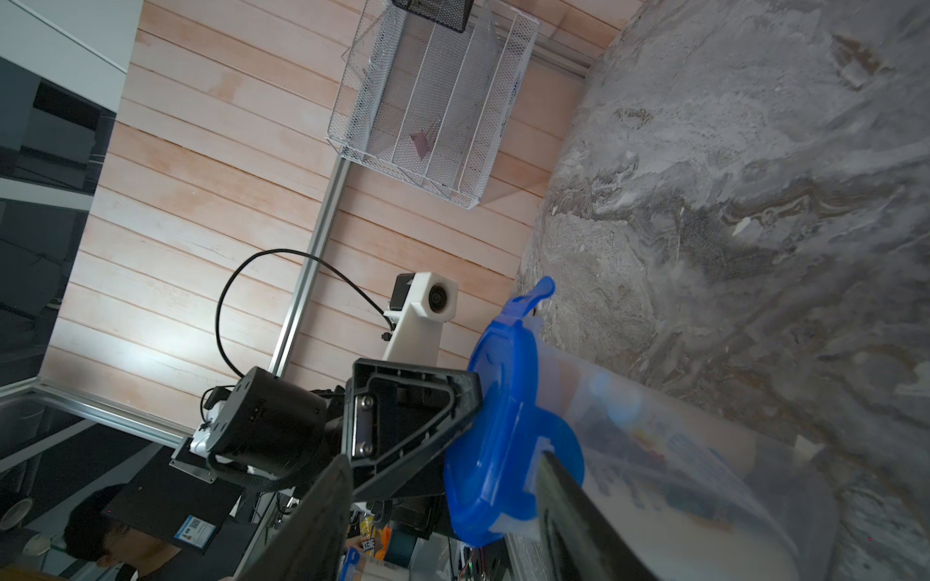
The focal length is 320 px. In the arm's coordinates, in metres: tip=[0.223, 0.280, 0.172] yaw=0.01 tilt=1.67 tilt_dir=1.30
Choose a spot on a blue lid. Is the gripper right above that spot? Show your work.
Blue lid: at (492, 458)
Spot straight below the gripper: below the image
Gap right in the image ≈ -0.002 m
Gap up in the image ≈ 0.017 m
Image right, in the arm's axes = (cos(yaw), sin(yaw)) = (cos(0.01), sin(0.01)) = (1.000, 0.010)
Image up, in the arm's axes = (-sin(yaw), cos(yaw)) = (-0.010, 1.000)
Move = gap right × image right + gap up × image up = -0.002 × (1.000, 0.010) + 0.017 × (-0.010, 1.000) = (-0.002, 0.017) m
Target = tip + move = (0.223, 0.280) + (-0.002, 0.017) = (0.221, 0.297) m
Distance to move = √((-0.002)² + 0.017²) = 0.017 m
Lined up (within 0.02 m)? 0.017 < 0.02, so yes
